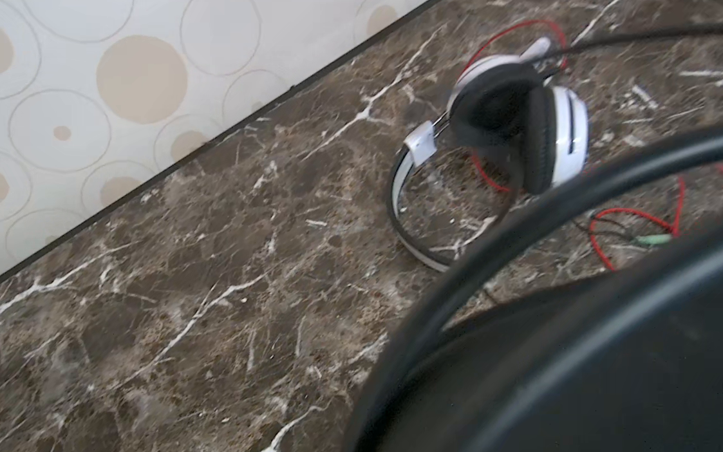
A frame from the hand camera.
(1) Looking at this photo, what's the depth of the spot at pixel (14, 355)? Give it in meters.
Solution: 0.491 m.
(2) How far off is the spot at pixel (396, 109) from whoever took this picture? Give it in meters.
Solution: 0.581 m.
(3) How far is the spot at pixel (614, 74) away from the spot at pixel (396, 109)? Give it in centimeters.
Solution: 26.5 cm.
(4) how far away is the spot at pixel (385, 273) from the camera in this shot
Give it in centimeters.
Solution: 47.1 cm.
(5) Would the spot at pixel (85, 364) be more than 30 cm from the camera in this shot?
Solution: Yes.
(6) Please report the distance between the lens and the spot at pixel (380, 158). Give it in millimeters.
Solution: 547 mm.
